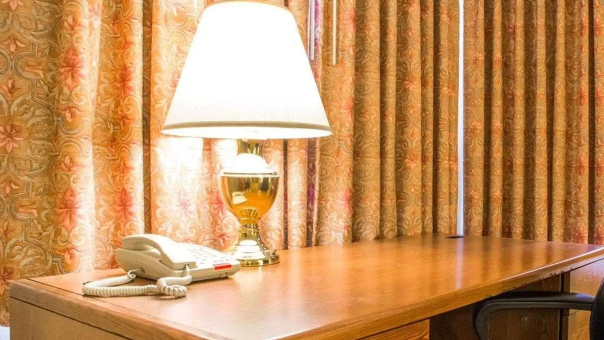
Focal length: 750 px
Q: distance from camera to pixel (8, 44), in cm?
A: around 173.1 cm
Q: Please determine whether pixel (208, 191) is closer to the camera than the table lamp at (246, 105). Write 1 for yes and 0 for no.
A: 0
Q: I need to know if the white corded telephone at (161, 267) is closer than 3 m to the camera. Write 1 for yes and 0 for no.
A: 1
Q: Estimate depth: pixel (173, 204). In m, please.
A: around 2.027 m
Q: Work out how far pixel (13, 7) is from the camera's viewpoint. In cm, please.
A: around 172.9 cm
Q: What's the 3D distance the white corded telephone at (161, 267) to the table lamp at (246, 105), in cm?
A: around 41.9 cm
